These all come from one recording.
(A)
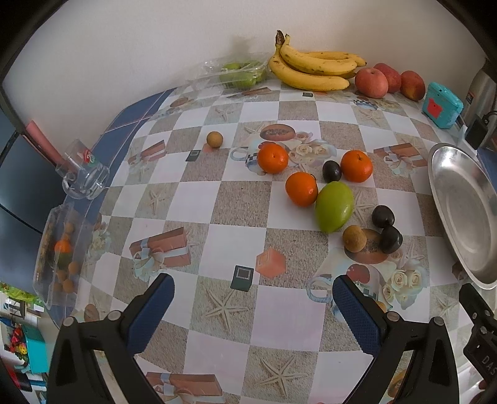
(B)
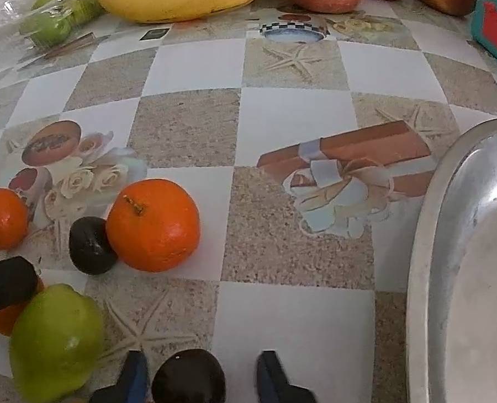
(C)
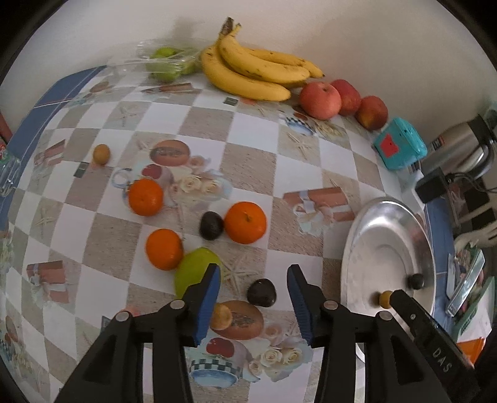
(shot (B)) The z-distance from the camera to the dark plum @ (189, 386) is 10.1 centimeters.
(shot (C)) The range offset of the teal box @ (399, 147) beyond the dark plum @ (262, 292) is 9.0 centimeters.
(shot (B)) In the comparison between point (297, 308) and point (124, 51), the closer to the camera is point (297, 308).
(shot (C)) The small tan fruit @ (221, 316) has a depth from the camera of 14.3 centimeters.
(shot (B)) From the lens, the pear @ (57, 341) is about 10.2 centimeters away.
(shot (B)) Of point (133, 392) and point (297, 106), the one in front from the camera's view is point (133, 392).
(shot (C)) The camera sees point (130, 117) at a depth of 21.2 centimeters.
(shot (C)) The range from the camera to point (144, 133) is 20.9 centimeters.
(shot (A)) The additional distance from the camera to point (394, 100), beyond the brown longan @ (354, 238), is 10.7 centimeters.
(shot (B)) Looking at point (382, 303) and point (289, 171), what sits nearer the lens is point (382, 303).
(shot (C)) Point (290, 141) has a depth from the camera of 25.0 centimeters.
